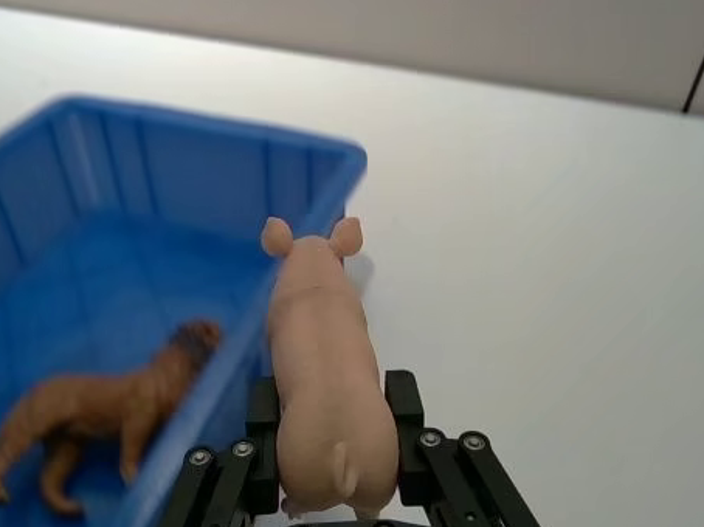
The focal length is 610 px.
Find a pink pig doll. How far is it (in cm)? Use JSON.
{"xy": [321, 363], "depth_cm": 15.7}
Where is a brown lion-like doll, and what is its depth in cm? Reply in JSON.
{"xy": [103, 413], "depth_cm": 22.4}
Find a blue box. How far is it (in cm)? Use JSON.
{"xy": [10, 231], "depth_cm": 31.2}
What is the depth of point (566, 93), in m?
0.510
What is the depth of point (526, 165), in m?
0.419
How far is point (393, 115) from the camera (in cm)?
47.5
